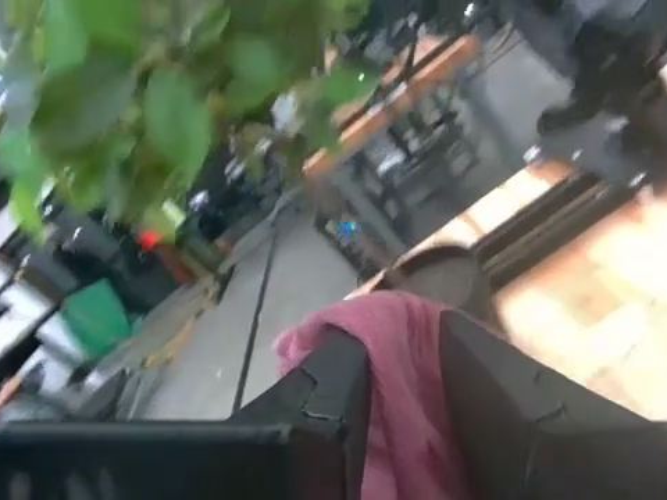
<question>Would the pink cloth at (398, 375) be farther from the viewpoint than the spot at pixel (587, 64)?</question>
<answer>no</answer>
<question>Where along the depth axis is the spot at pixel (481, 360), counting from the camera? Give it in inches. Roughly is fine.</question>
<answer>approximately 3 in</answer>
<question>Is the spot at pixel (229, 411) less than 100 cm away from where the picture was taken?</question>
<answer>no</answer>
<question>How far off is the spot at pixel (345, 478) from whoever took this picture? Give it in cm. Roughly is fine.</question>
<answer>approximately 6 cm</answer>
